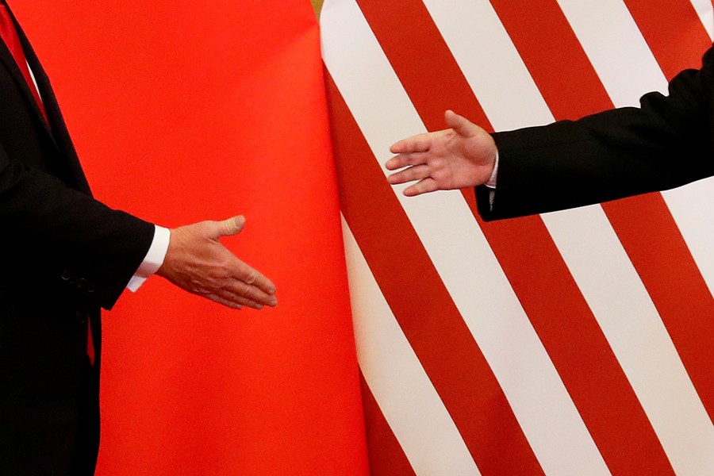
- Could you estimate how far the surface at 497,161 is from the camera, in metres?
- approx. 1.58 metres
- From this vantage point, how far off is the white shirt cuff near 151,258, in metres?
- approx. 1.53 metres
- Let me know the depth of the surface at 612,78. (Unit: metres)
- approx. 1.86 metres
